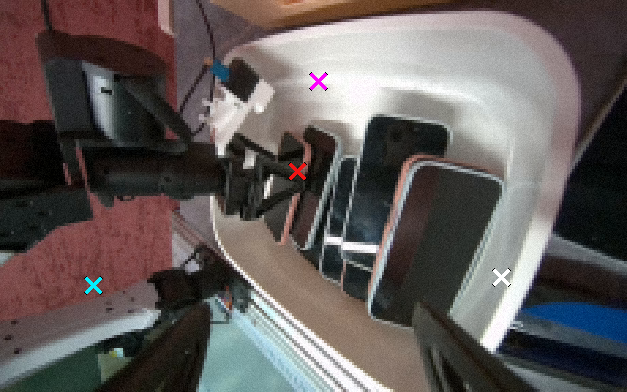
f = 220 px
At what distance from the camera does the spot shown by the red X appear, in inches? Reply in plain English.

The spot shown by the red X sits about 12 inches away.

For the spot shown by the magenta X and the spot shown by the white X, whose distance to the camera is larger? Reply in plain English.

The spot shown by the magenta X is further.

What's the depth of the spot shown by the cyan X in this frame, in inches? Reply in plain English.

Maybe 24 inches.

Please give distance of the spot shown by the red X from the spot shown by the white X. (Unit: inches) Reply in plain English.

Estimated: 9 inches.

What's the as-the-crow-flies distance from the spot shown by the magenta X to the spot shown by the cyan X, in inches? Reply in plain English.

About 31 inches, straight-line.

